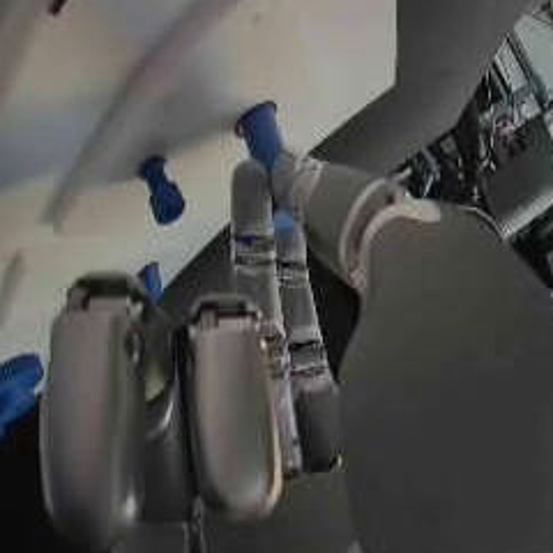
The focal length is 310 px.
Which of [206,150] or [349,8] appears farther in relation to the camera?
[206,150]

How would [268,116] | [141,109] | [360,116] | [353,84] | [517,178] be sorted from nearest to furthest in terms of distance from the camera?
[141,109], [268,116], [353,84], [360,116], [517,178]

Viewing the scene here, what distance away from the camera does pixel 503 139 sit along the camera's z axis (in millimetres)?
1104

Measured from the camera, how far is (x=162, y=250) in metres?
0.21

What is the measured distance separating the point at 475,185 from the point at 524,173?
2.826 feet

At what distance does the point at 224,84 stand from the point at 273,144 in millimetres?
30

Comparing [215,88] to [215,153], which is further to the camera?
[215,153]

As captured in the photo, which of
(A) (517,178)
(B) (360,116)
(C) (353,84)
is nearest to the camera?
(C) (353,84)

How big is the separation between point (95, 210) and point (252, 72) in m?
0.08

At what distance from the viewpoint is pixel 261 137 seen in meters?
0.13

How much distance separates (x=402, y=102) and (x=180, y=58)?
0.24 m

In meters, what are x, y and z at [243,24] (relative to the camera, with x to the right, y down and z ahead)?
(-0.015, -0.069, 0.096)

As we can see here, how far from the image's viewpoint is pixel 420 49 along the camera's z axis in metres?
0.18

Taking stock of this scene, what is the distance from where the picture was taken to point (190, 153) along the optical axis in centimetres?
13.8

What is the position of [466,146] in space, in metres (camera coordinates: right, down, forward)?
(0.403, -0.236, 0.567)

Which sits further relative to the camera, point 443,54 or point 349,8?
point 443,54

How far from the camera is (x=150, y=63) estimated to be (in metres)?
0.09

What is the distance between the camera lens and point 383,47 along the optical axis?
15.8 cm

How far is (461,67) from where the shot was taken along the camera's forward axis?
0.26m

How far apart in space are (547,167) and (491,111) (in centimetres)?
35.2

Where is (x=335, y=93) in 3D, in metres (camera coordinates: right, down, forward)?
(0.033, -0.091, 0.177)

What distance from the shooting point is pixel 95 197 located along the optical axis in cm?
12.0
